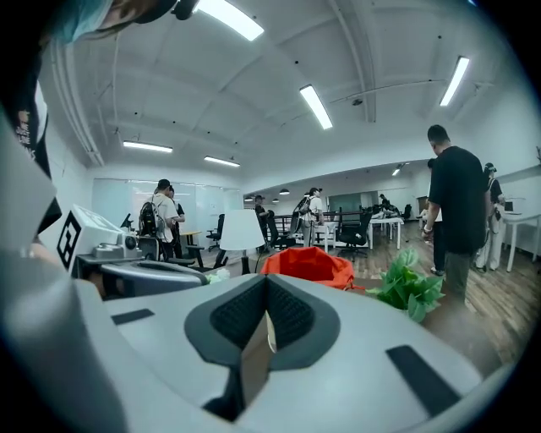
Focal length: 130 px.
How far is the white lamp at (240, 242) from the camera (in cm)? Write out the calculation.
Actual size ≈ 20.1 cm
Edges: (220, 242), (264, 242)
Size in pixels = 264 - 220 = 44 px
Distance from the camera = focal length × actual size / size in pixels = 130 × 20.1 / 44 = 59.4 cm
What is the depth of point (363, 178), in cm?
413.0
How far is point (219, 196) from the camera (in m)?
4.98
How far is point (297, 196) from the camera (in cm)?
540.9
